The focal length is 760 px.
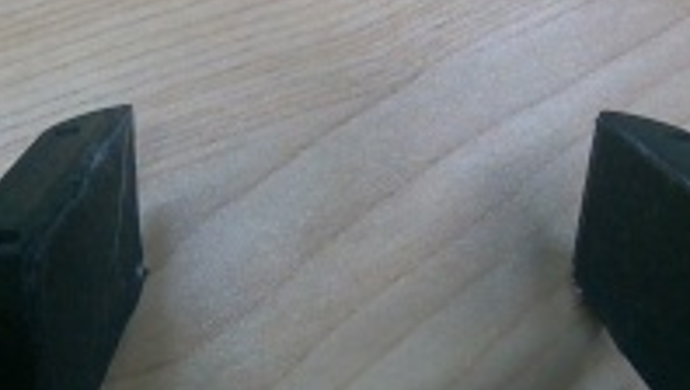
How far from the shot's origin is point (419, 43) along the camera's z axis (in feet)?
0.408

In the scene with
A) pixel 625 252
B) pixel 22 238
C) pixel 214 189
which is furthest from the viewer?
pixel 214 189

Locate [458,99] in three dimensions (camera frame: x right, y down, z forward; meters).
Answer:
(0.018, -0.015, 0.120)

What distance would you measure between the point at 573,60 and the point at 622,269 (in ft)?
0.162

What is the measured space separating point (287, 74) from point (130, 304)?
44 millimetres

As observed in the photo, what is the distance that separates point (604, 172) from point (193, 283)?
0.055 m

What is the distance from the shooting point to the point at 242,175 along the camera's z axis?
0.112 m

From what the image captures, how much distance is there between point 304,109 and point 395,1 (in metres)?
0.026

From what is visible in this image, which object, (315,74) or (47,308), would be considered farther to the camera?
(315,74)

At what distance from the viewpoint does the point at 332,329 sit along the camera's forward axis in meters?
0.104

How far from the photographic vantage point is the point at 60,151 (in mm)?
81

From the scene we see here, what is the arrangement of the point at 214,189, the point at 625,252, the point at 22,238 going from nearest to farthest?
the point at 22,238 < the point at 625,252 < the point at 214,189

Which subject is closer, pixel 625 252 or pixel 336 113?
pixel 625 252

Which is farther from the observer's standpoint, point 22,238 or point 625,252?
point 625,252

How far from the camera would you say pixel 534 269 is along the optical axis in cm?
11.0

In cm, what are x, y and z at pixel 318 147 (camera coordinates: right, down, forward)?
(-0.4, -0.7, 11.5)

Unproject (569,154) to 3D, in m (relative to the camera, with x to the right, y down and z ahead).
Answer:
(0.034, -0.006, 0.118)

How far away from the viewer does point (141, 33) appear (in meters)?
0.122

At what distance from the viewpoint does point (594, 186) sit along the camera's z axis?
3.60 inches

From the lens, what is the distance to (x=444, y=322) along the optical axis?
10.6 cm

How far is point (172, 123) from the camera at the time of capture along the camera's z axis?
115 mm

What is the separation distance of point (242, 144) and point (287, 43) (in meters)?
0.020

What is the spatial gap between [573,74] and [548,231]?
2.8cm
